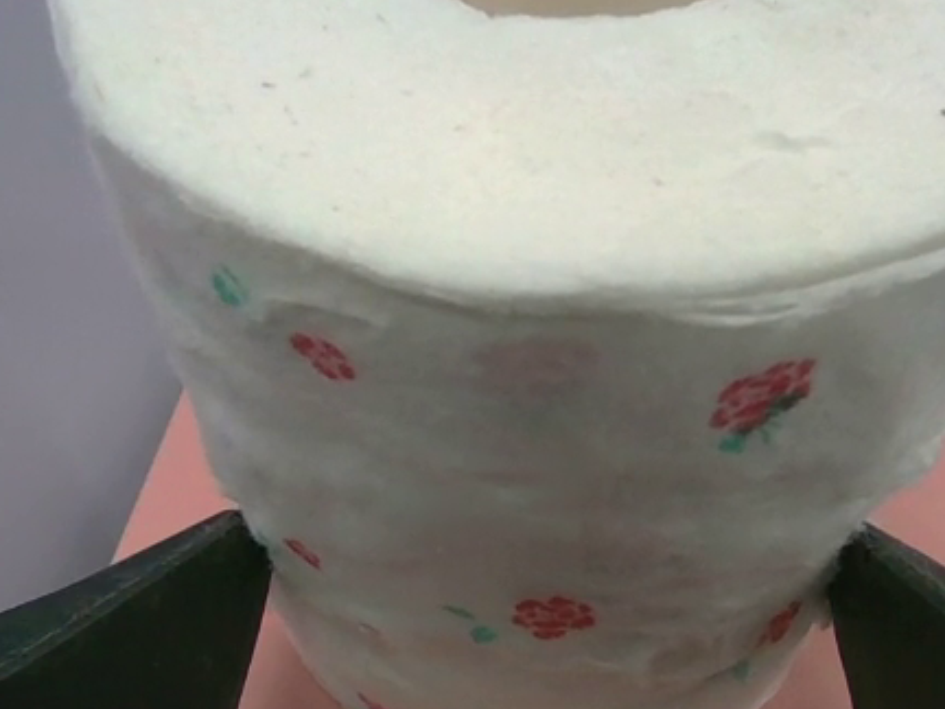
Query: Tell me how far the end effector's fingertips are from the roll.
a. 5.7 cm
b. 8.8 cm
Result: b. 8.8 cm
